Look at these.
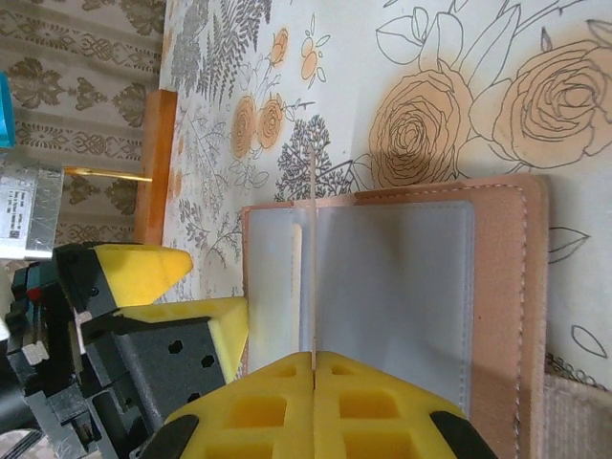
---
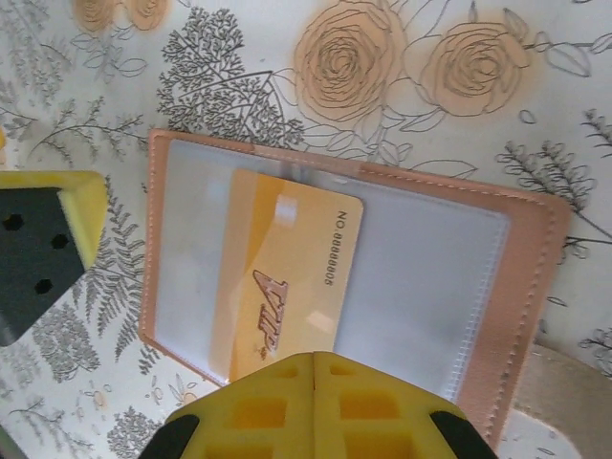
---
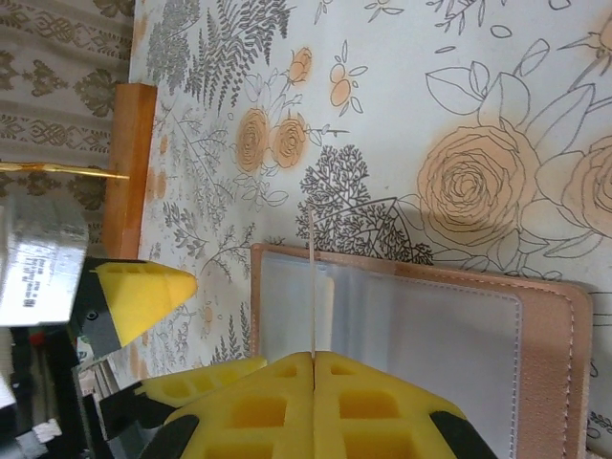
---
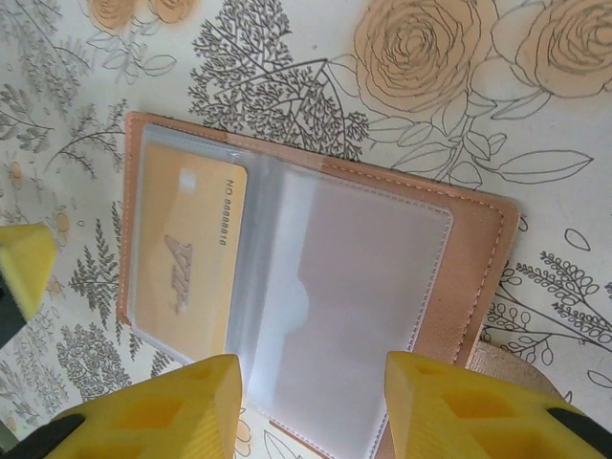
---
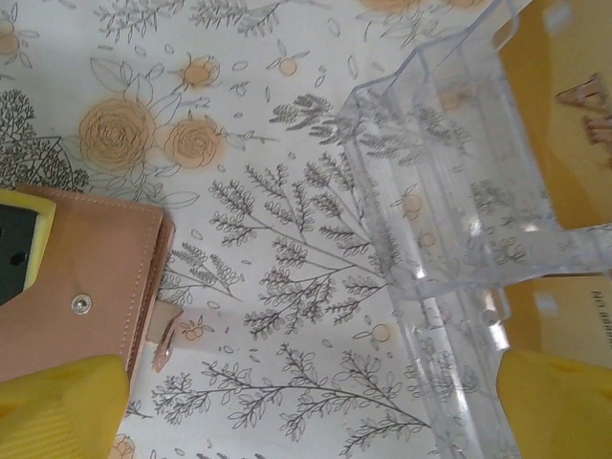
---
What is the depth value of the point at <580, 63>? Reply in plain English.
Maybe 12.5 centimetres.
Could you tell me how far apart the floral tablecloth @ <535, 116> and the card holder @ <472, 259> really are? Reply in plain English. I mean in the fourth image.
Around 4.1 centimetres.
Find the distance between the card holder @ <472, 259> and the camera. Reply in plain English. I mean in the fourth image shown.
10.7 centimetres or so.
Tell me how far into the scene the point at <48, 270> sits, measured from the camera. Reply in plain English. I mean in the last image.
Close to 17.3 centimetres.
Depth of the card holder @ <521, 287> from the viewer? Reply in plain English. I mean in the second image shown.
10.4 centimetres.
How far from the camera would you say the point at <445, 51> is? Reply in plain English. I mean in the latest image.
It's 20.2 centimetres away.
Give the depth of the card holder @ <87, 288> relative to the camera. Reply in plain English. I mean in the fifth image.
Approximately 17.5 centimetres.
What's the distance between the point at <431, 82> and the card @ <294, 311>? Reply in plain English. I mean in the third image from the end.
Straight line: 12.0 centimetres.
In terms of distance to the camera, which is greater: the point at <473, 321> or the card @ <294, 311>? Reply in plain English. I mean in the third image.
The card @ <294, 311> sits farther back.
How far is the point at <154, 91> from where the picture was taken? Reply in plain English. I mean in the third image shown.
The camera is 39.2 centimetres from the point at <154, 91>.
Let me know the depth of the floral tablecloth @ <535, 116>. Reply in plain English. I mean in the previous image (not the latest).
I'd estimate 9.6 centimetres.
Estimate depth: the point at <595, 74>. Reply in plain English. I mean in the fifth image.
Roughly 12.2 centimetres from the viewpoint.
